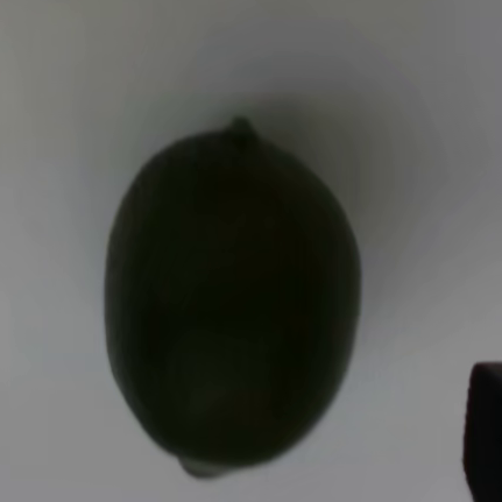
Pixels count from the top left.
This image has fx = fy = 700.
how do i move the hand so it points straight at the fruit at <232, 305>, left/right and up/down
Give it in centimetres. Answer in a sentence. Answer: Getting the TCP in line with the fruit at <232, 305> takes 0.3 cm to the right and 0.4 cm up.
